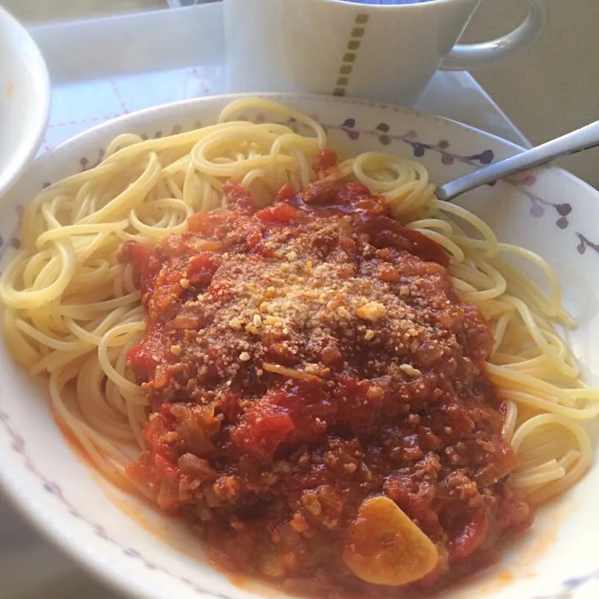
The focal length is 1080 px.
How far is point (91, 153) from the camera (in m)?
0.383
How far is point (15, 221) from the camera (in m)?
0.360
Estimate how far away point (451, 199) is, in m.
0.396
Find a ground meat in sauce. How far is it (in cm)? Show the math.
Location: (317, 390)
Opposite edges: (194, 216), (454, 578)
Span in the image = sqrt((454 - 194)^2 + (578 - 216)^2) = 446 px
True span: about 14.0 cm
Distance from the camera = focal length * true span / span in the image = 1080 * 14.0 / 446 = 33.9 cm
